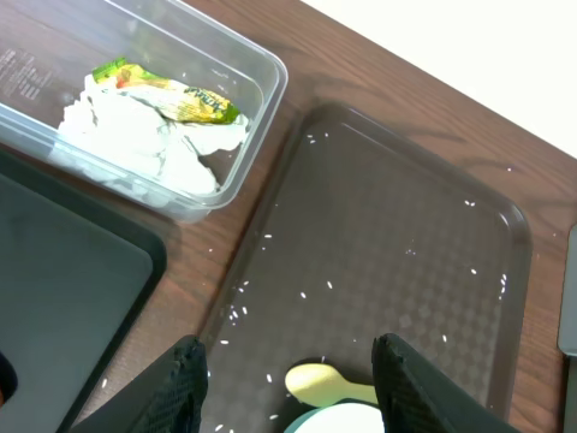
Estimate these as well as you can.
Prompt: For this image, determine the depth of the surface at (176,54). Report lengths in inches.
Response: about 12.6 in

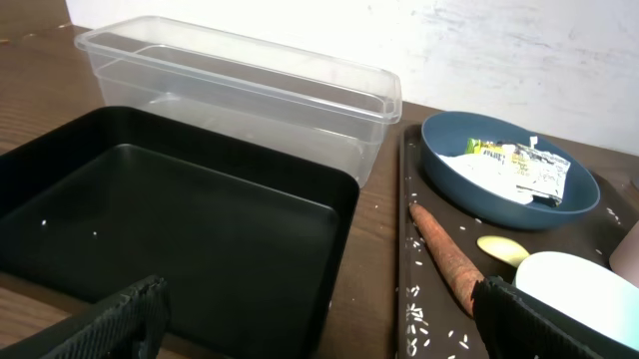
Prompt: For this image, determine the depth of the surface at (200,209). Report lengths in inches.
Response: about 11.5 in

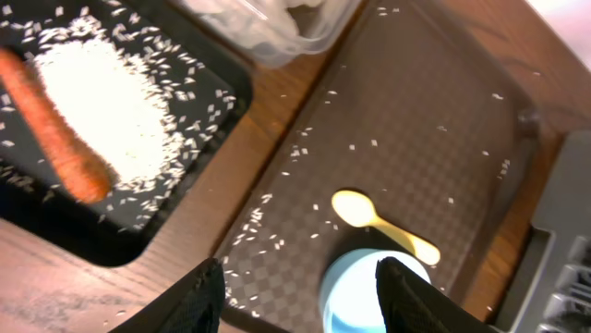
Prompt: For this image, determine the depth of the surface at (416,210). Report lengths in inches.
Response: about 13.9 in

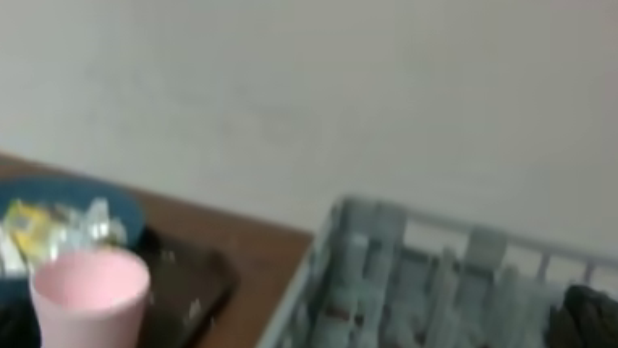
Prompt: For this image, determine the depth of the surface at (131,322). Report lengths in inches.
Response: about 13.6 in

